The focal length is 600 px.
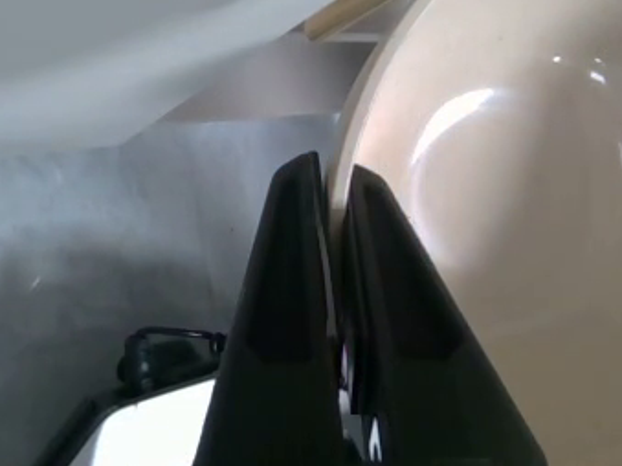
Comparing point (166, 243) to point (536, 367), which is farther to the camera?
point (166, 243)

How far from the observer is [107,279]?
74.0cm

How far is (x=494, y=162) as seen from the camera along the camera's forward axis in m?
0.183

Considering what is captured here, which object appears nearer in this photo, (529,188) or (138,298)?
(529,188)

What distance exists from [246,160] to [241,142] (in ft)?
0.087

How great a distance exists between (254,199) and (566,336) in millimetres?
685

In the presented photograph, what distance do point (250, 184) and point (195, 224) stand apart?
0.098m

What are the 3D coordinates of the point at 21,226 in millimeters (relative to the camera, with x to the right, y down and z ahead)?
(-338, -8, 680)

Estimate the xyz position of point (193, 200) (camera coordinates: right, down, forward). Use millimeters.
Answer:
(-159, -44, 797)

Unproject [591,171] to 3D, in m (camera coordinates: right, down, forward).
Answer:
(0.087, -0.019, 0.189)

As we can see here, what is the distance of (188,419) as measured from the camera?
0.550 m

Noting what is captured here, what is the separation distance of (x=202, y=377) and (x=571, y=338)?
432 millimetres

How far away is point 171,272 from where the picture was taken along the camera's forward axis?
78.6cm

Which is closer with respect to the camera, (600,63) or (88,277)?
(600,63)

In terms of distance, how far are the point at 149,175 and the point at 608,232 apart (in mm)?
650

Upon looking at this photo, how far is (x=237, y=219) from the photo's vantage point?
83.4 centimetres

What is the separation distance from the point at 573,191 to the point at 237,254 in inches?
26.66

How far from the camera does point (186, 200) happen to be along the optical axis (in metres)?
0.792

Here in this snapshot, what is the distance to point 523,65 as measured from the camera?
0.570 ft

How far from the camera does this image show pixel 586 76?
18.0 cm

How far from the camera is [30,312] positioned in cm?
69.1
